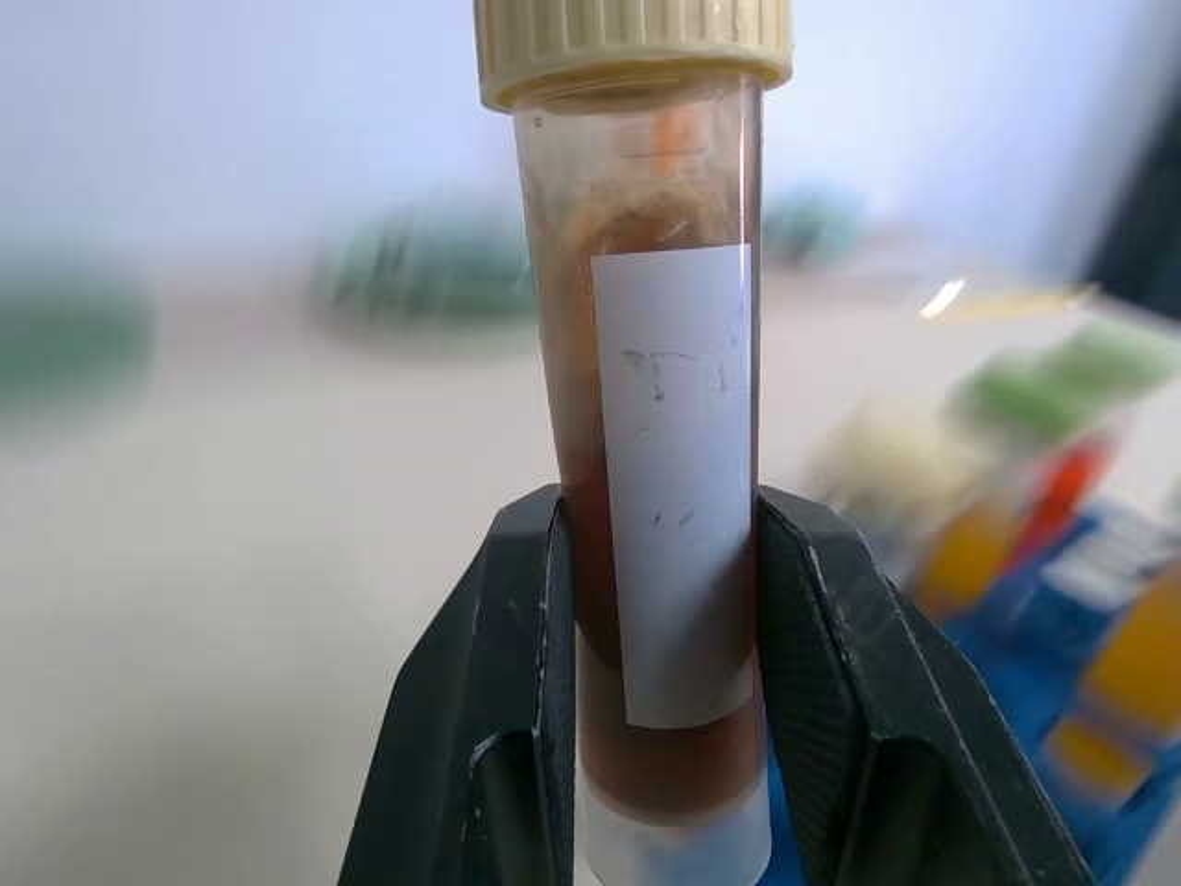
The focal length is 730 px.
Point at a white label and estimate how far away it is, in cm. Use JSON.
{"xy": [674, 478], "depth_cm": 7.8}
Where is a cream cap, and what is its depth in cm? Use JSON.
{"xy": [632, 47], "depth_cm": 6.4}
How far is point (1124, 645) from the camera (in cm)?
19.4
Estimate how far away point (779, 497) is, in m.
0.087
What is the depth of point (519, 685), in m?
0.061
